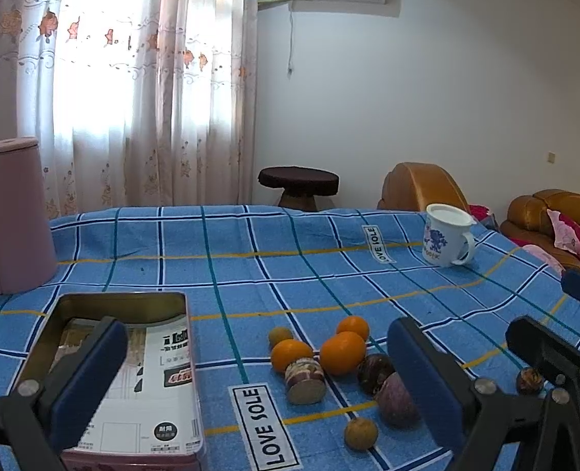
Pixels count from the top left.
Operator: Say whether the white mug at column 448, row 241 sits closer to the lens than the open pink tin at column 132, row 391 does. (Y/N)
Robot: N.
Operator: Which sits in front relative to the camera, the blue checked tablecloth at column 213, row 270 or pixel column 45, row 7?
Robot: The blue checked tablecloth at column 213, row 270.
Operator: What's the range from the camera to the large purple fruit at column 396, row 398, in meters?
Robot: 0.215 meters.
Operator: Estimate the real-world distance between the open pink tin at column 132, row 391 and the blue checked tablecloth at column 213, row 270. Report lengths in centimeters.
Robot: 24.9 centimeters.
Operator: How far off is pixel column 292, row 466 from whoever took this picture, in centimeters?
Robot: 18.6 centimeters.
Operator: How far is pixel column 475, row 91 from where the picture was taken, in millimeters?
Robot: 2145 millimeters.
